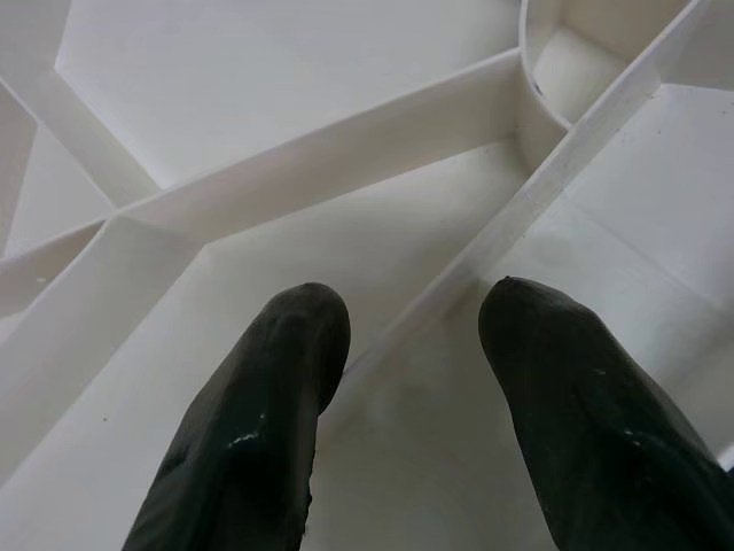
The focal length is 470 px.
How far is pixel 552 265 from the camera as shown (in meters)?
0.114

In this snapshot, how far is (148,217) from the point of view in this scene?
142 mm

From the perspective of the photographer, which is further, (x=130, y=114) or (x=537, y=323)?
(x=130, y=114)

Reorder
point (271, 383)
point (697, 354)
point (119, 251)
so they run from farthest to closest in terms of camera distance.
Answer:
point (119, 251) → point (697, 354) → point (271, 383)

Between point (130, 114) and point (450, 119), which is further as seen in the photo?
point (130, 114)

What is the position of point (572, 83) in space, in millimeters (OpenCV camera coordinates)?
(51, -48, 114)

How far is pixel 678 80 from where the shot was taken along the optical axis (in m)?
0.110

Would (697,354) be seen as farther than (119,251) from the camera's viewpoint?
No

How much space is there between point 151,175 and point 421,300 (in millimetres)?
97

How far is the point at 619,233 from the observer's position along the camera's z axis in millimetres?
109

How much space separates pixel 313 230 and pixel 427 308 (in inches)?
1.71

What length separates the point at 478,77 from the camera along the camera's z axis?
108mm

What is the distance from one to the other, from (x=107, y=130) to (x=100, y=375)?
0.087 meters

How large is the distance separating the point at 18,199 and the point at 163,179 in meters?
0.052

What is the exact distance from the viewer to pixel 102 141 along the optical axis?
0.161m

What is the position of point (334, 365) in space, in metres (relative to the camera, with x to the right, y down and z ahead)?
(-0.007, 0.018, 0.092)

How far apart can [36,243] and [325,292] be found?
11.3cm

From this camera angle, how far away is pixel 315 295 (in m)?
0.089

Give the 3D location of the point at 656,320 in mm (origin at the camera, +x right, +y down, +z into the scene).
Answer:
(65, 10, 103)

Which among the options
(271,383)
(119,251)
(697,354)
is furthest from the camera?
(119,251)

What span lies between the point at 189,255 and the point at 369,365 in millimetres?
74

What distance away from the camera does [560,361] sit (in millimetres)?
67

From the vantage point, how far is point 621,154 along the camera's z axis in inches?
4.34
